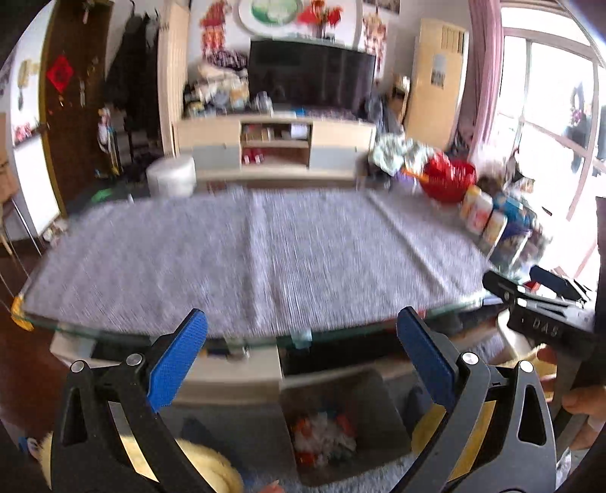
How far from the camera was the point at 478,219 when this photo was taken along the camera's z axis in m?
0.50

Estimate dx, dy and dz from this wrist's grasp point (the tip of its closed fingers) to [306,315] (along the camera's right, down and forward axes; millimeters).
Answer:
(4, 57, 161)

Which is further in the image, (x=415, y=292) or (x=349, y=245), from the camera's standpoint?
(x=349, y=245)

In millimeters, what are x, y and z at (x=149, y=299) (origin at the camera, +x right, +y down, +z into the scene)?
(-224, 79, 277)

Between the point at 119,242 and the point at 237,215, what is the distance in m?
0.27

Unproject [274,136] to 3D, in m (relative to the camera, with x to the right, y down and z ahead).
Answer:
(-0.220, -0.815, 1.636)

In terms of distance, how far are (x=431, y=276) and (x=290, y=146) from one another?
5.245 ft

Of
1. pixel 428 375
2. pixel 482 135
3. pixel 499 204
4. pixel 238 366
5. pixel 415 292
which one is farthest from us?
pixel 482 135

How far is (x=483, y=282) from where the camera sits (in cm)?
15.2

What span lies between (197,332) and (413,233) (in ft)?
1.59

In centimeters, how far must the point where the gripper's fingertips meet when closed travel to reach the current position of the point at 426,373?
7.7

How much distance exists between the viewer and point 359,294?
1.077 ft

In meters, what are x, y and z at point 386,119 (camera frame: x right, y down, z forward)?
(0.693, -1.040, 1.661)

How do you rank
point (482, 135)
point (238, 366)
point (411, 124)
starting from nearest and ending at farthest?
1. point (238, 366)
2. point (482, 135)
3. point (411, 124)

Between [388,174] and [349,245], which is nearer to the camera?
[349,245]

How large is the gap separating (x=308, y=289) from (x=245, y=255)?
0.12 metres

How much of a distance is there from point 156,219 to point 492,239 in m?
0.84

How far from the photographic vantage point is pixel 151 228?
413 mm

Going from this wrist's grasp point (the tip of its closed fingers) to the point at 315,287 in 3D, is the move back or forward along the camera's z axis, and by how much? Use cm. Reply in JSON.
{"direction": "forward", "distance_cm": 20.3}

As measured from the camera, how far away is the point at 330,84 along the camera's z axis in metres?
1.64

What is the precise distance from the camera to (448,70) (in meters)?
1.27

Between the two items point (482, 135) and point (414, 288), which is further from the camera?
point (482, 135)

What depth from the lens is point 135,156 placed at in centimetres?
160.8

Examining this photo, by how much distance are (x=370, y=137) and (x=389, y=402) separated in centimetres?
170.7

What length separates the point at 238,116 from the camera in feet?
4.58

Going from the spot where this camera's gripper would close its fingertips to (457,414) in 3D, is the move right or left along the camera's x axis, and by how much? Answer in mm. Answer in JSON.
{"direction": "right", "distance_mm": 42}

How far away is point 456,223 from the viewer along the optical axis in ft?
1.80
